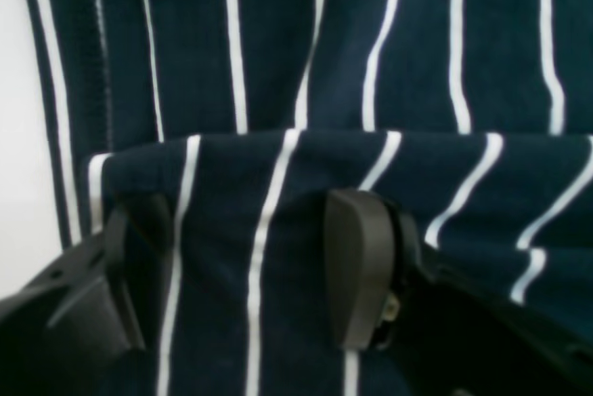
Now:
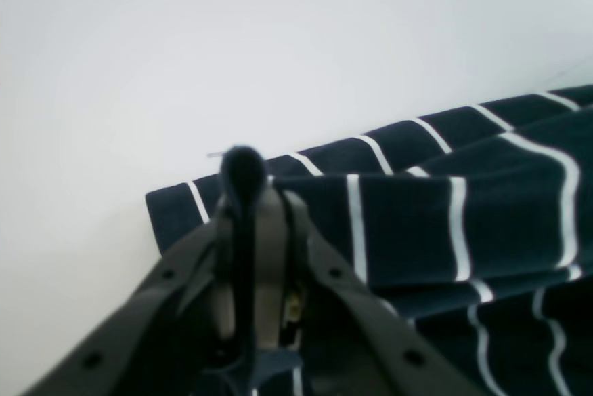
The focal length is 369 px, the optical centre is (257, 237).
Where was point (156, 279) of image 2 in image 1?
on the gripper
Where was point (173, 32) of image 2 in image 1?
out of view
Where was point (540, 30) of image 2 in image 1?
out of view
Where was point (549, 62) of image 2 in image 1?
out of view
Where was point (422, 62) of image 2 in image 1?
out of view
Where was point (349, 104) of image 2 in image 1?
out of view
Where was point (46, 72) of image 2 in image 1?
out of view
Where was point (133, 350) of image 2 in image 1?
on the gripper
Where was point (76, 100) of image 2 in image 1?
out of view
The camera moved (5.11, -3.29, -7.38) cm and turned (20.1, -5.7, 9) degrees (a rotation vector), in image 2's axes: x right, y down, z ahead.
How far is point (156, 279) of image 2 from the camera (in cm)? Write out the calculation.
Match in image 1: it moves with the camera, so can't triangulate
Depth ≈ 8.6 cm
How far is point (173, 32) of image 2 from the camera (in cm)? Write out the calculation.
Match in image 1: out of view, so can't triangulate
Depth ≈ 22.2 cm
